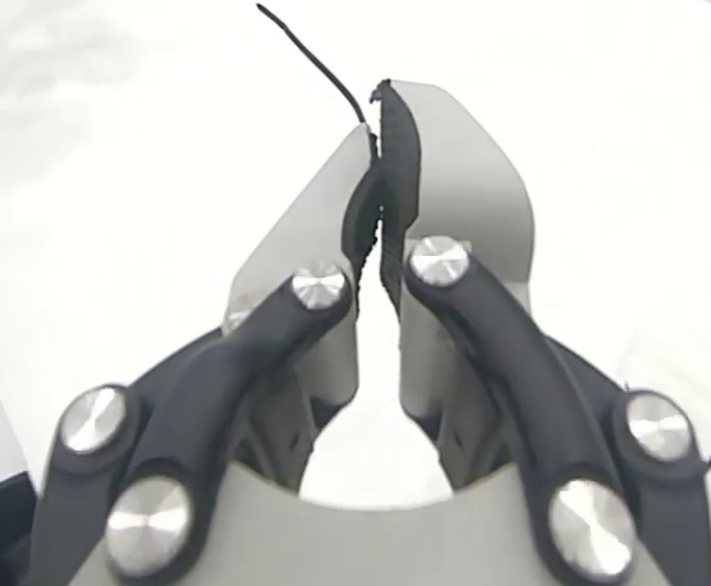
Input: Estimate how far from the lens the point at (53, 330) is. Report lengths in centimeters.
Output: It's about 35.2 cm away.
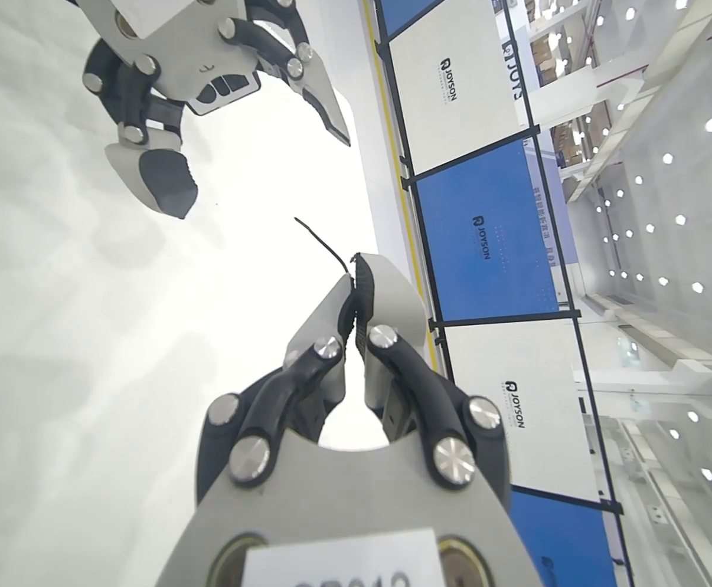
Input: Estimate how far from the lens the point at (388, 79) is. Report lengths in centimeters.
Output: It's about 242.3 cm away.
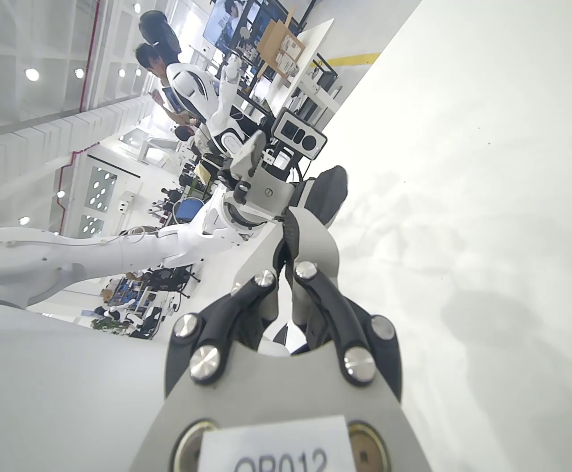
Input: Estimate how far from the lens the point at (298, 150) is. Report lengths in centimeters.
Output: It's about 24.7 cm away.
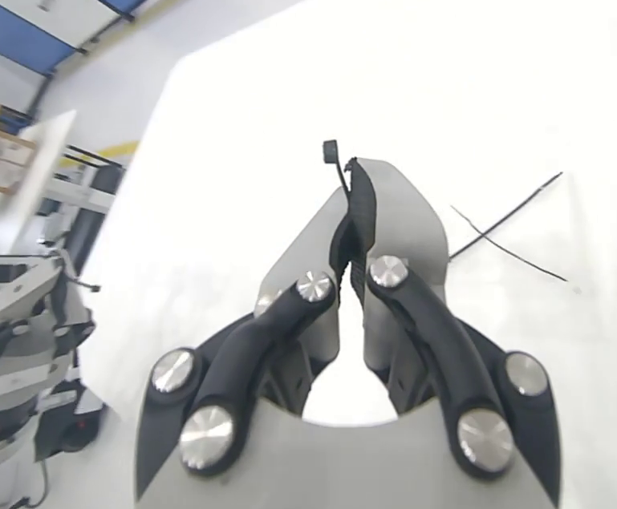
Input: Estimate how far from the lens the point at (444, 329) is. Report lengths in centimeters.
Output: It's about 7.2 cm away.
